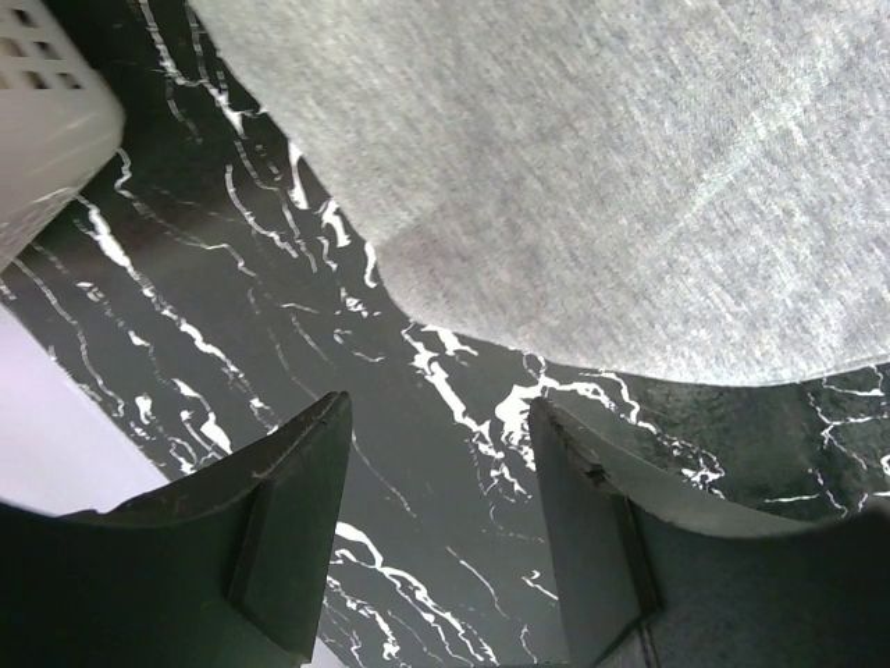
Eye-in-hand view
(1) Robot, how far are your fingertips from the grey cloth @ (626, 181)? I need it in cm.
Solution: 8.3
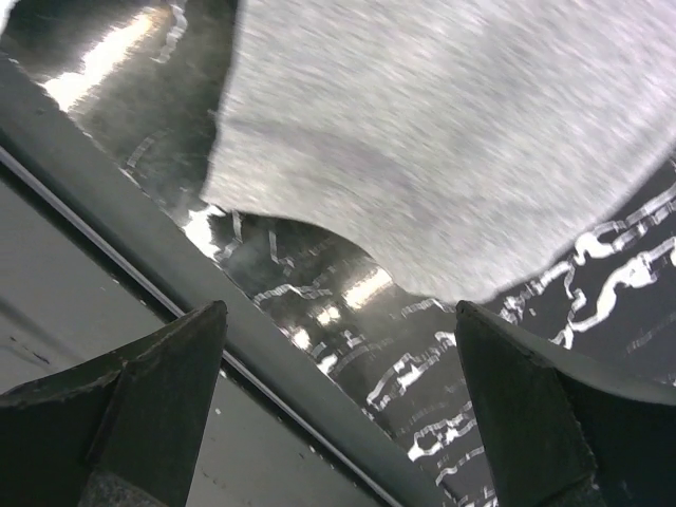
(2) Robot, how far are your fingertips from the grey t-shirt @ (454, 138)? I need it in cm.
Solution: 9.3
